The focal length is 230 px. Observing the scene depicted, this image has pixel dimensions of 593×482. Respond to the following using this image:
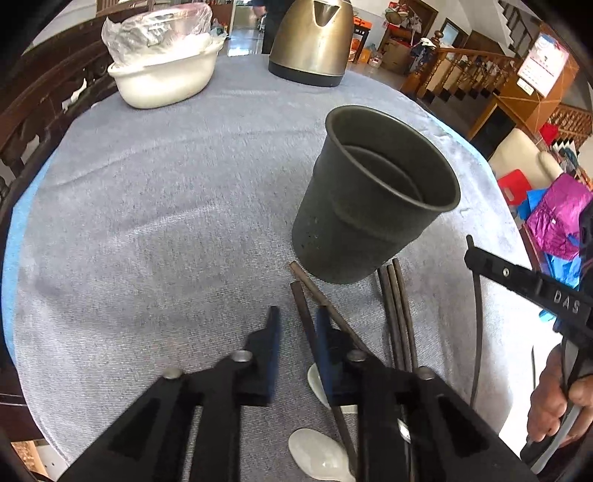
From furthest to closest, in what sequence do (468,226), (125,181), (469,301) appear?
(468,226)
(469,301)
(125,181)

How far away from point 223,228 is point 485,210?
384 mm

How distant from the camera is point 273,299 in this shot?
0.466 ft

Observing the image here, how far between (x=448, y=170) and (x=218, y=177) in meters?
0.169

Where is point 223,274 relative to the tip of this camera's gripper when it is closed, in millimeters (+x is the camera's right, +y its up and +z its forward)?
(-47, 22, 11)

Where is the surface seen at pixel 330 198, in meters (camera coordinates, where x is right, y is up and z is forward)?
(0.015, 0.025, 0.099)

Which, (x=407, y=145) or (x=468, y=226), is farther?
(x=468, y=226)

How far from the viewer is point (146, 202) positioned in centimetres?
15.2

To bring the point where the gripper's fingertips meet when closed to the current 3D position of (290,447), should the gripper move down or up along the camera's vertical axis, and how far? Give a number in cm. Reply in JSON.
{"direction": "down", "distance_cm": 8.1}

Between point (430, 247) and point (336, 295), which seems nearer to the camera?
point (336, 295)

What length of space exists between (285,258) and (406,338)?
105 mm

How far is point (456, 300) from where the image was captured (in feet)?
0.577

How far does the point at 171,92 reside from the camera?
0.205m

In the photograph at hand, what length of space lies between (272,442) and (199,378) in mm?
76

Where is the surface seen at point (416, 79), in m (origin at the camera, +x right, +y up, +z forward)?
(1.559, 2.281, 2.004)

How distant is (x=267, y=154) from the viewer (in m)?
0.202

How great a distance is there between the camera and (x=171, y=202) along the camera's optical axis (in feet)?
0.514

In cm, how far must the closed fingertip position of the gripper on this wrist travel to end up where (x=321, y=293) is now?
2.6

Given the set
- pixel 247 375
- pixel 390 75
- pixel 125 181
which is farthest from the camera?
pixel 390 75

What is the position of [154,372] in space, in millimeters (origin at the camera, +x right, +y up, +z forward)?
(-85, -70, 103)

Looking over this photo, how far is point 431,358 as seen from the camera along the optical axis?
145mm

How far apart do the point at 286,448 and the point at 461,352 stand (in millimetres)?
167

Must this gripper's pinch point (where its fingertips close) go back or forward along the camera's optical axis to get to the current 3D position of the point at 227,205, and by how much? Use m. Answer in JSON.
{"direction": "forward", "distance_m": 0.035}

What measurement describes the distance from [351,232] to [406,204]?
0.104 ft

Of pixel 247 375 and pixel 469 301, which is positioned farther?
pixel 469 301

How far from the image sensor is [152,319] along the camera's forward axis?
0.117m

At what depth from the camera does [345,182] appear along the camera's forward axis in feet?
0.284
